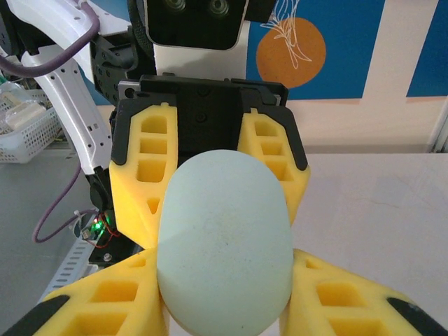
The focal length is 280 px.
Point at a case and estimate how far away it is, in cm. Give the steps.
Pixel: (224, 241)
Opposite edges: (158, 242), (291, 242)
Apparent size = 291 − 158 = 133 px
Real size ≈ 3.9 cm
Depth = focal length × real size ÷ apparent size = 280 × 3.9 ÷ 133 = 8.2 cm
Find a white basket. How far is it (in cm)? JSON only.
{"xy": [28, 122], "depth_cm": 75.3}
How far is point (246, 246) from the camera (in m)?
0.078
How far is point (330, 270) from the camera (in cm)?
7.6
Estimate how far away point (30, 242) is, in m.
0.524
